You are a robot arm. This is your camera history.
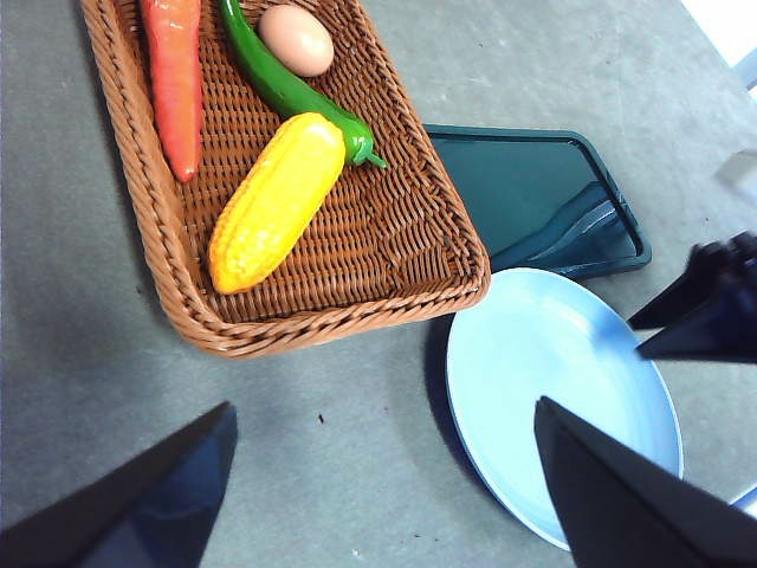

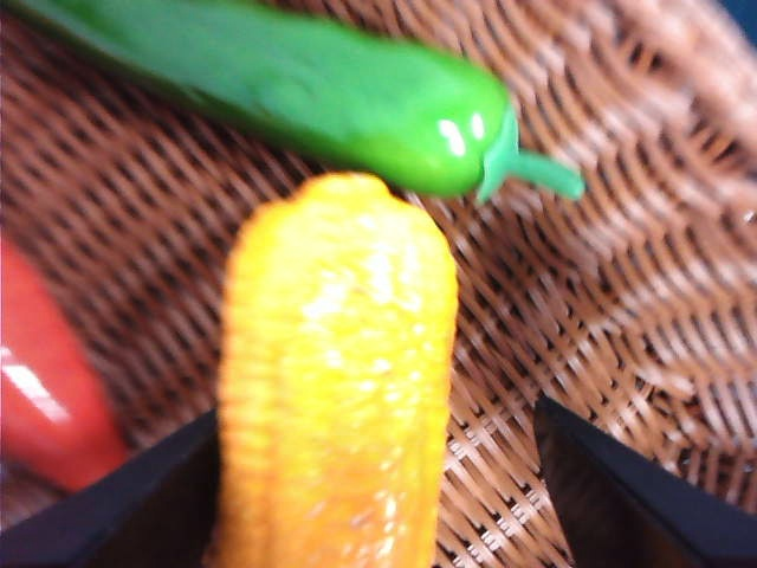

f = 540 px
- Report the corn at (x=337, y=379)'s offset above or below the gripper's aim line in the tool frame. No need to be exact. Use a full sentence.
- For the arm to point straight at the corn at (x=337, y=379), its up/down shift in the gripper's own frame is 23 millimetres up.
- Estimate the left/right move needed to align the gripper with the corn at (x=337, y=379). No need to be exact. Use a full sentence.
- The off-center distance of the corn at (x=337, y=379) from the gripper centerline is 10 millimetres left.
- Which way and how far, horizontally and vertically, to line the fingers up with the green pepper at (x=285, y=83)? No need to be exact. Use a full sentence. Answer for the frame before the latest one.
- Aligning the claw with the green pepper at (x=285, y=83) in the tool frame takes 73 millimetres left and 71 millimetres up.
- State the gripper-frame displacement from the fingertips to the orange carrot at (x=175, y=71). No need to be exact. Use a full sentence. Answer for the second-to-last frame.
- Using the gripper's own axes, the move from the fingertips to the orange carrot at (x=175, y=71) is 129 millimetres left, 77 millimetres up and 247 millimetres forward.
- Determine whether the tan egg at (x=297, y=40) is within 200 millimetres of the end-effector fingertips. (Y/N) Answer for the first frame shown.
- N
